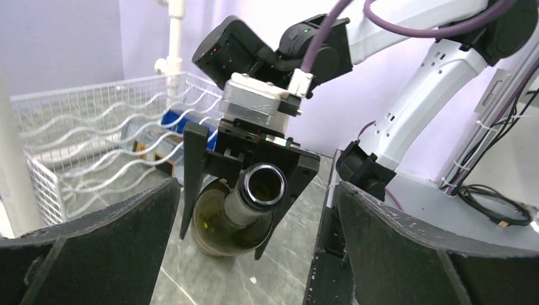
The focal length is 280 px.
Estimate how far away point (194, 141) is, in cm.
24.1
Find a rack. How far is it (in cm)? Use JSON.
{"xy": [88, 171], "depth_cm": 48.5}
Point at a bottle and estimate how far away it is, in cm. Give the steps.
Pixel: (231, 232)
Edges: (200, 193), (272, 222)
Span in the image = √((272 − 200)² + (222 − 193)²) = 78 px
Real span ≈ 7.2 cm
Depth = focal length × real span ÷ span in the image = 280 × 7.2 ÷ 78 = 25.8 cm
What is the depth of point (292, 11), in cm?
65.9
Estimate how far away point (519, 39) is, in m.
0.343
